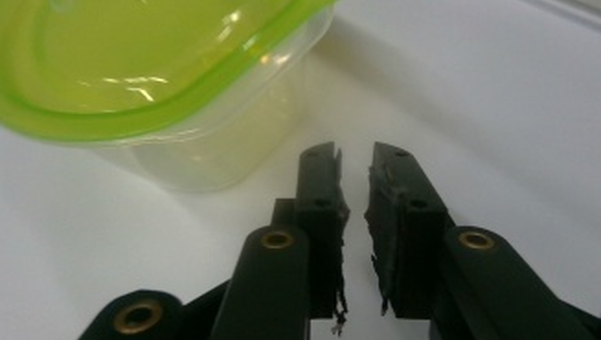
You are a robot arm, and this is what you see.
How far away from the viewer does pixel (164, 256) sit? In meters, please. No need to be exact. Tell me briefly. Relative to the camera, pixel (164, 256) sits at a depth of 0.14 m.
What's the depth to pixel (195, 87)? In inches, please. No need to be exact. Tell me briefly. The range from the camera to pixel (195, 87) is 4 in.
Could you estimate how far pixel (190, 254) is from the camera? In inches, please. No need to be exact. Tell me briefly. The depth of pixel (190, 254) is 5 in.
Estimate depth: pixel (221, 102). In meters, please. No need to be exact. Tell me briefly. Along the camera's viewing axis, pixel (221, 102) is 0.09 m out.
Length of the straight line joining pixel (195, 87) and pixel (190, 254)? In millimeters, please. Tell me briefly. The distance of pixel (195, 87) from pixel (190, 254) is about 68 mm.
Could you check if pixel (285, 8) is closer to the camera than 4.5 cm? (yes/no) no
